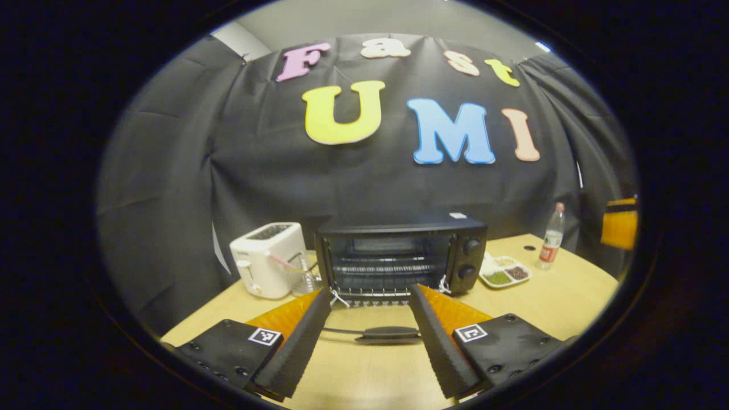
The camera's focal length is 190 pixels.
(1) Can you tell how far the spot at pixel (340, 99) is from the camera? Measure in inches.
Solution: 25.4 inches
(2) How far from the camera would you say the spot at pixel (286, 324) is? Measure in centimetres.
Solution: 8.0 centimetres
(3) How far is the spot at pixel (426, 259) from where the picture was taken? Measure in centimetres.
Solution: 47.9 centimetres
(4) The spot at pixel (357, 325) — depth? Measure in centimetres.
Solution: 31.8 centimetres
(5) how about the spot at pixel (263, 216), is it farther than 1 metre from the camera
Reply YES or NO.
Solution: NO
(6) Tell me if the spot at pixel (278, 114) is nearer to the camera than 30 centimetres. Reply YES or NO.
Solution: NO
